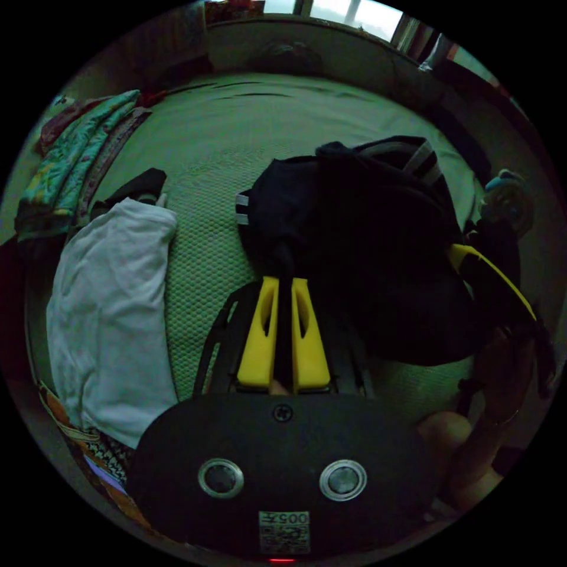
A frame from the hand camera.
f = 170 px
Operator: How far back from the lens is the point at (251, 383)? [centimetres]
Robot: Approximately 6.1 centimetres.
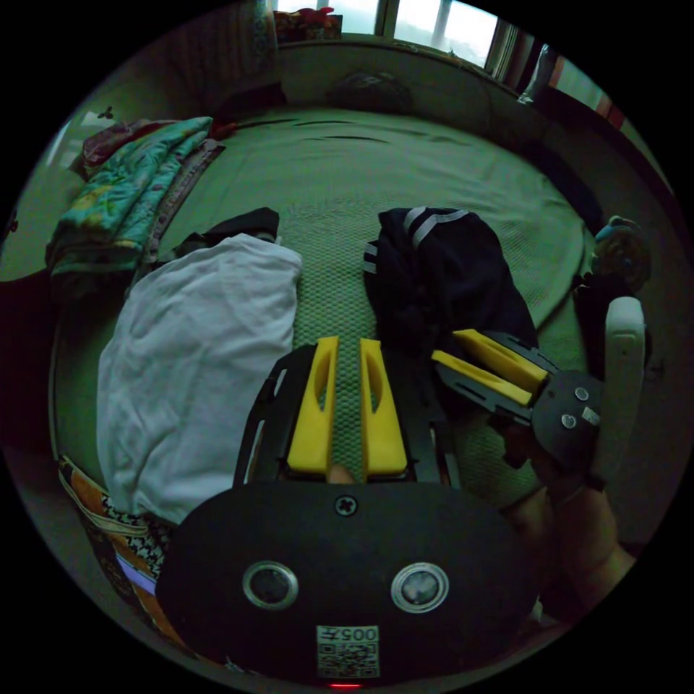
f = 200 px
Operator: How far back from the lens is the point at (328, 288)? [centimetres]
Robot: Approximately 23.4 centimetres.
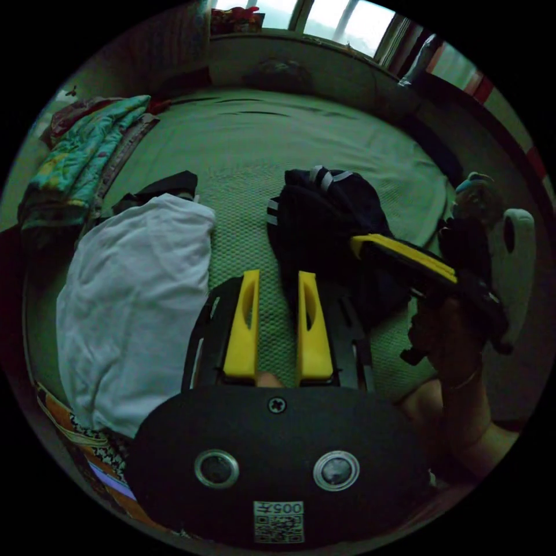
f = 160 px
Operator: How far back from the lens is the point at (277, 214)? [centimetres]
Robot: Approximately 21.6 centimetres.
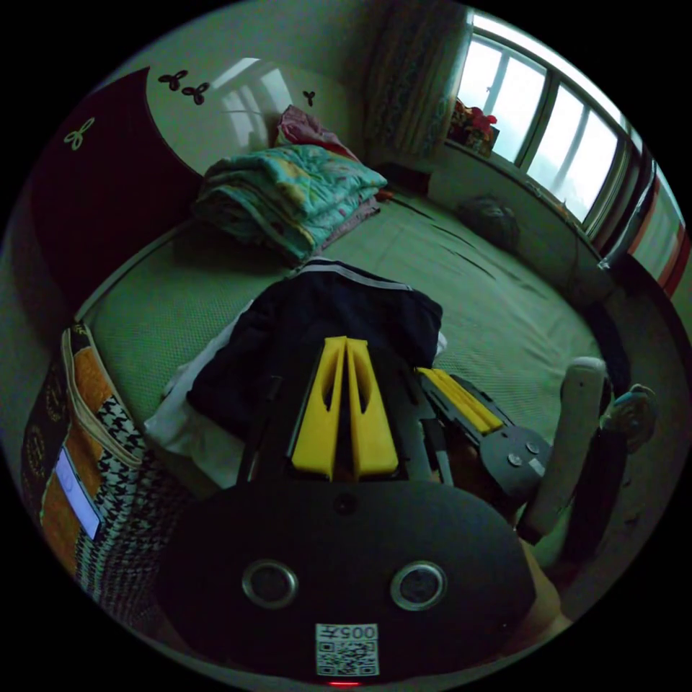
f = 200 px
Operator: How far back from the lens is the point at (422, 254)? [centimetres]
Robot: Approximately 54.9 centimetres.
